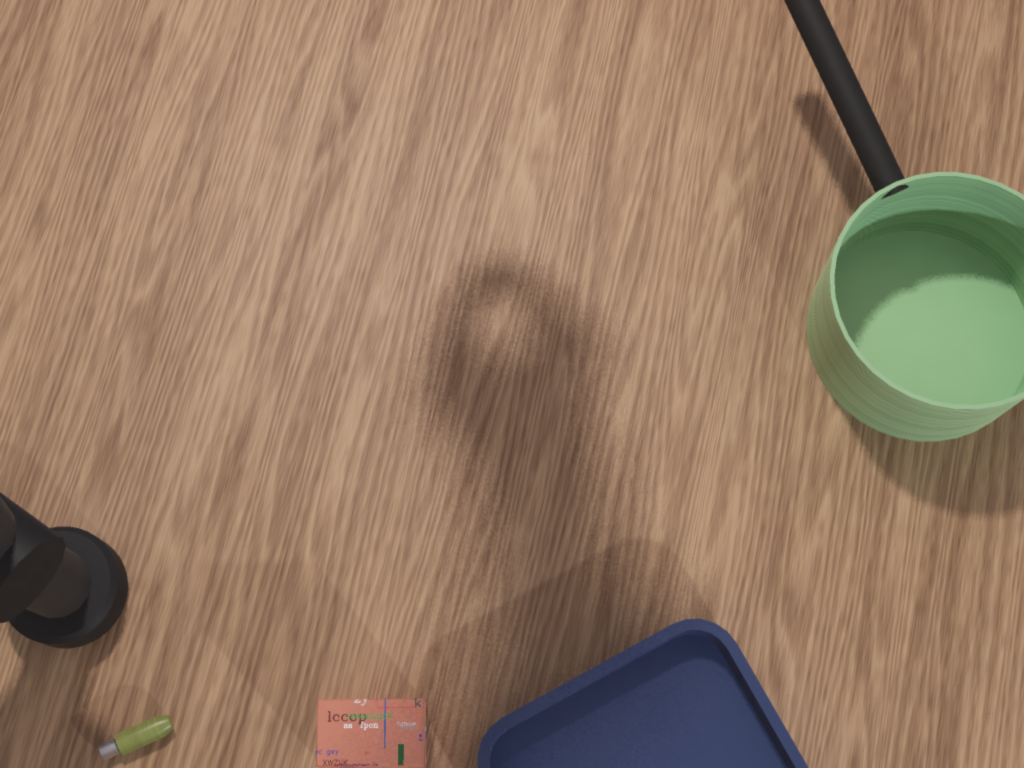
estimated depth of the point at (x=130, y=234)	42.3 inches.
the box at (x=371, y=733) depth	36.2 inches.
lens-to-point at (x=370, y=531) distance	39.7 inches.
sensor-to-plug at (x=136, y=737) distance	37.6 inches.
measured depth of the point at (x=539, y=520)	39.8 inches.
